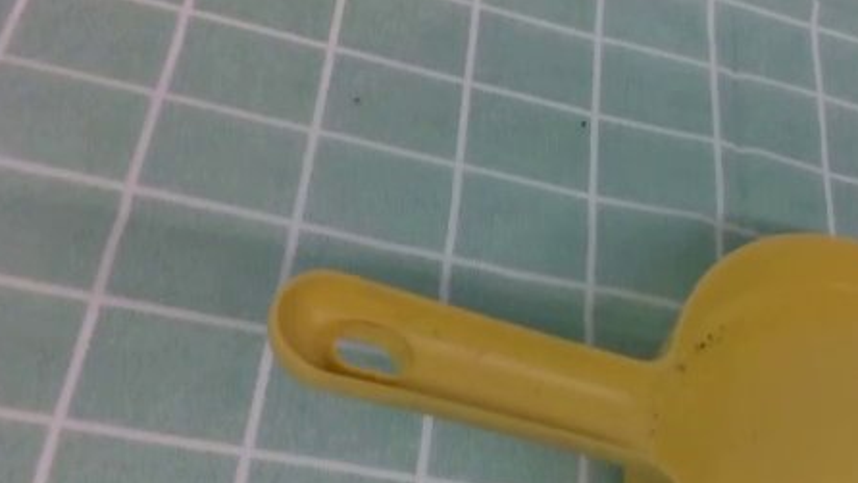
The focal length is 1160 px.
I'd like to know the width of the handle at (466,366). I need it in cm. Roughly 3.0 centimeters.
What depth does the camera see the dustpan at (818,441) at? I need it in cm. Somewhere near 41.1 centimeters.
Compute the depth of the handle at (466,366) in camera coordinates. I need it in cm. I'd estimate 30.9 centimeters.
